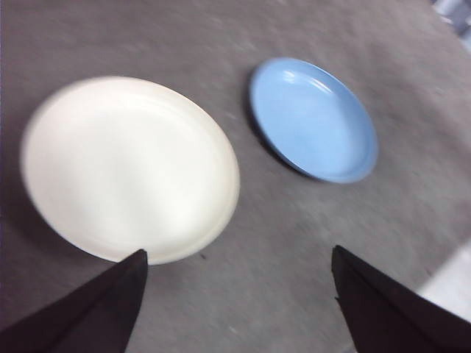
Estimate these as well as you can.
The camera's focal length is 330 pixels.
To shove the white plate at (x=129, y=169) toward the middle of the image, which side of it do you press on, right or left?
Left.
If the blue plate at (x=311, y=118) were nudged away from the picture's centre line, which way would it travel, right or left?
Right.
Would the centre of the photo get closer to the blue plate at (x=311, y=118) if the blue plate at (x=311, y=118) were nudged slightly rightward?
No.
